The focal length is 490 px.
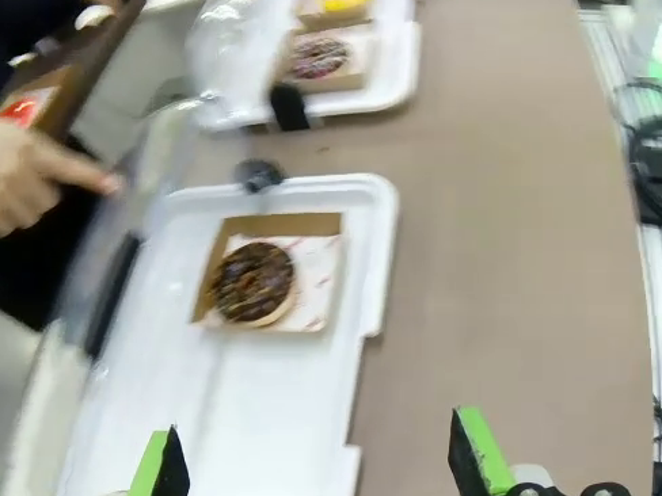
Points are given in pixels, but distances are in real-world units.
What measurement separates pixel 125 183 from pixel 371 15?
1.694 feet

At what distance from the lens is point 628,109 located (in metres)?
0.682

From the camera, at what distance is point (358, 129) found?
0.599 meters

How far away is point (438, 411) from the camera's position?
396 mm

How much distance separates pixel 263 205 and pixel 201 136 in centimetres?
20.3

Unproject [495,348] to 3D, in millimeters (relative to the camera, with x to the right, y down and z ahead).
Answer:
(147, 88, 412)

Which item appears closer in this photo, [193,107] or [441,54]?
[193,107]

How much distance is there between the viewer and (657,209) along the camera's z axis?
22.41 inches

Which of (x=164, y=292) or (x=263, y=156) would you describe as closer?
(x=164, y=292)

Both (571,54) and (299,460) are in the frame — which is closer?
(299,460)

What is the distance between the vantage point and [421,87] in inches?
24.16

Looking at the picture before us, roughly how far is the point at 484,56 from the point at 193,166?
1.405 ft

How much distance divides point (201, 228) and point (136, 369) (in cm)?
18.4

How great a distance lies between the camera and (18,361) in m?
1.800

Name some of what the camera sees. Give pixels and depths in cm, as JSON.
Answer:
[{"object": "chocolate donut", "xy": [252, 282], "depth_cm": 47.2}]

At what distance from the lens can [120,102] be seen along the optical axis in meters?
2.140

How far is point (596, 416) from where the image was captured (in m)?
0.355

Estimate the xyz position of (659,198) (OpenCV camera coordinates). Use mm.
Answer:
(459, -75, 576)
